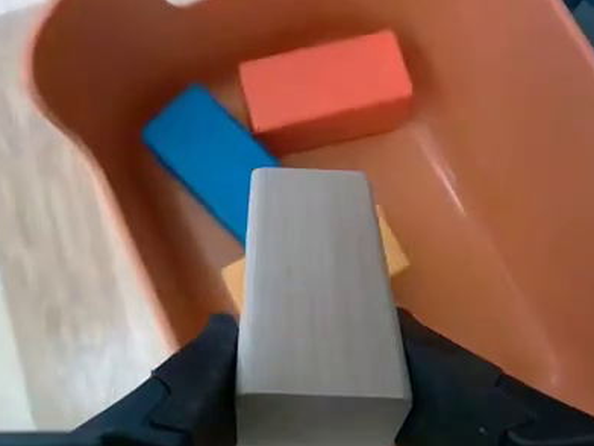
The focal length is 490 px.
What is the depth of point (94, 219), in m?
0.207
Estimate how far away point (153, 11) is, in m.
0.156
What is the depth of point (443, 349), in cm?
8.4
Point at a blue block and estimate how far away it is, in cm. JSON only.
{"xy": [209, 155], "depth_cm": 17.7}
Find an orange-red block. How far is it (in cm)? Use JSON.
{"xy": [325, 85], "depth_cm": 18.2}
